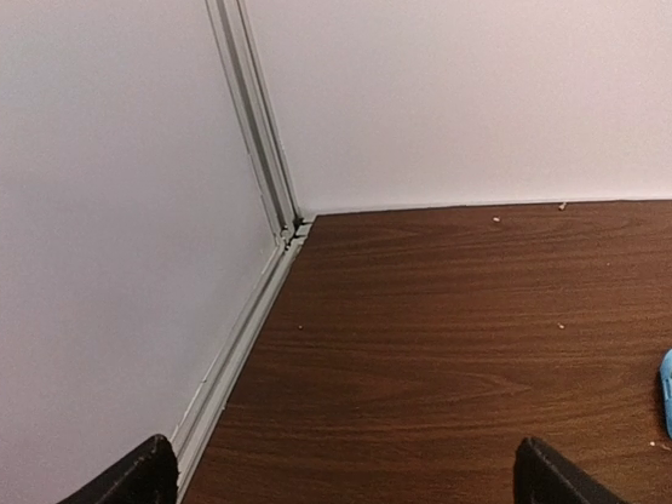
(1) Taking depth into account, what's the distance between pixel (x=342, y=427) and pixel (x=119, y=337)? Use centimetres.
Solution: roughly 15.8 cm
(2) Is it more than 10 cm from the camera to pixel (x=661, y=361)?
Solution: Yep
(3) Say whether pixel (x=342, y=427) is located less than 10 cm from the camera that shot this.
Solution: Nope
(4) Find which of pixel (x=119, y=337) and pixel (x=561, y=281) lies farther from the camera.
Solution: Pixel (x=561, y=281) is further.
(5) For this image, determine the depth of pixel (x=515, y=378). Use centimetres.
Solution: Approximately 23.6 cm.
